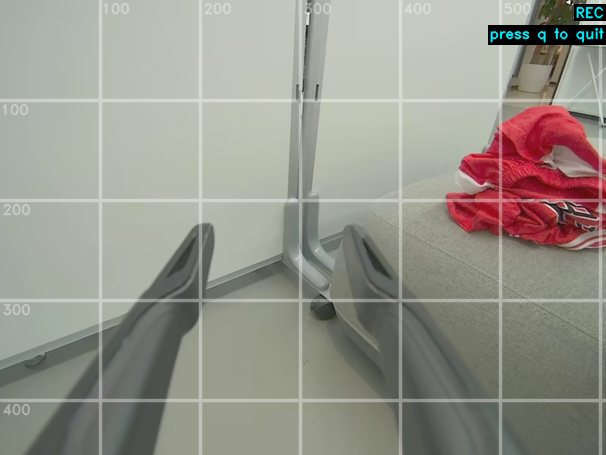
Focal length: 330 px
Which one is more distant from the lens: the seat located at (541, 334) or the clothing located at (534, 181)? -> clothing
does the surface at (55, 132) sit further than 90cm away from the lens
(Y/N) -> N
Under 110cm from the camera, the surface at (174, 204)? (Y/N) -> Y
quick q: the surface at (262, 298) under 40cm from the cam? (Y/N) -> N
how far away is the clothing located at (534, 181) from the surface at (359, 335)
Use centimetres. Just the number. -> 34.5
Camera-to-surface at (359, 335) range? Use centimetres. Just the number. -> 58.1
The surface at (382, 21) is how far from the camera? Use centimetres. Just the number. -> 70.6
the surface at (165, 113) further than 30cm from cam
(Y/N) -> Y
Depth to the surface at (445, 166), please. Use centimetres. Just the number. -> 115.5
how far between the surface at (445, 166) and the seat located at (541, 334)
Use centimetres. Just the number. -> 87.8
